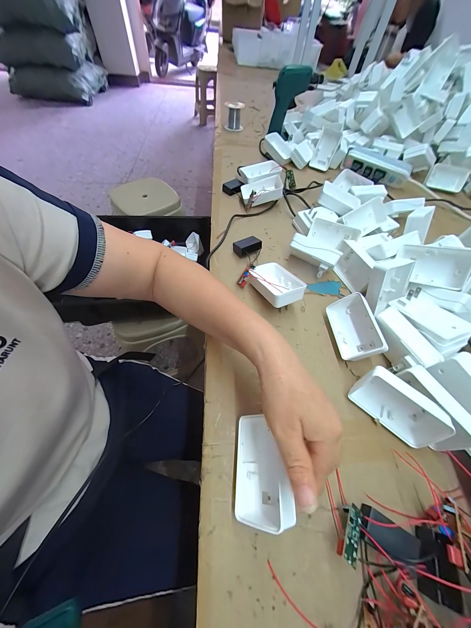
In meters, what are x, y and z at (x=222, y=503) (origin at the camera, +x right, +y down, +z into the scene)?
(-0.013, 0.194, 0.223)

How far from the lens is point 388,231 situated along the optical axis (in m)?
0.449

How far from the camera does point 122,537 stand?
322mm

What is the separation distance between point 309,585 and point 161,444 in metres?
0.295

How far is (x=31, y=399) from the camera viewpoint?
0.197 m

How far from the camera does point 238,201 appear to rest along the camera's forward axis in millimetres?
519

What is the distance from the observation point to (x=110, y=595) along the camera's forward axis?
0.308 meters

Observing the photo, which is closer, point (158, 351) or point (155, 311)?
point (155, 311)

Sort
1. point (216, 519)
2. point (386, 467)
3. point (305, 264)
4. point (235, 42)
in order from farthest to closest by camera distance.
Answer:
point (235, 42), point (305, 264), point (386, 467), point (216, 519)

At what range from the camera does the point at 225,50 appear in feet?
5.262

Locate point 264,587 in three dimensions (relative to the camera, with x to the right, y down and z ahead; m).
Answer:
(0.026, 0.245, 0.195)

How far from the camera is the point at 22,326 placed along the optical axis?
0.595 feet

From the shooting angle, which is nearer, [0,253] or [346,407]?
[0,253]

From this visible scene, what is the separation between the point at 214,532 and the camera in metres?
0.210

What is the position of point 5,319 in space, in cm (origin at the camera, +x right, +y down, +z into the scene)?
(-18.1, 0.5, 17.1)

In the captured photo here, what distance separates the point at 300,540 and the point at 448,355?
274mm

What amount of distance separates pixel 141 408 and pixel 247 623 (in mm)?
326

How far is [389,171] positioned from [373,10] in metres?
1.515

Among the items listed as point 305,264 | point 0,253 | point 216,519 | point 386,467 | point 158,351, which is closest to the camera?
point 0,253

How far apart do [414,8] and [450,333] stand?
2.524 metres

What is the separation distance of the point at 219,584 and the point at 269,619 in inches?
1.88

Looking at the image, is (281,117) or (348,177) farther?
(281,117)

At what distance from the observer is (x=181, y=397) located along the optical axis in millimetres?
466
